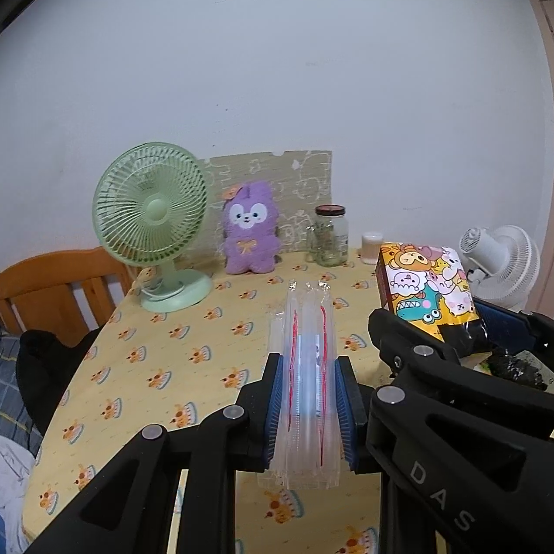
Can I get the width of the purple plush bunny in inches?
approx. 5 in
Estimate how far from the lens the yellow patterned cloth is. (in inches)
approx. 14 in
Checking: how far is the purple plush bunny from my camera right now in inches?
approx. 23 in
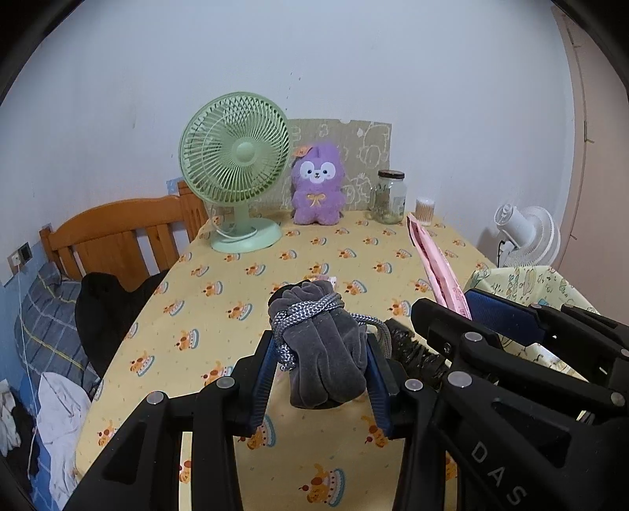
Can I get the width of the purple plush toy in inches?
approx. 5 in
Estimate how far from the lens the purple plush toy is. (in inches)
approx. 22 in
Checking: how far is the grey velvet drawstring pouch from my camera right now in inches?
approx. 4 in
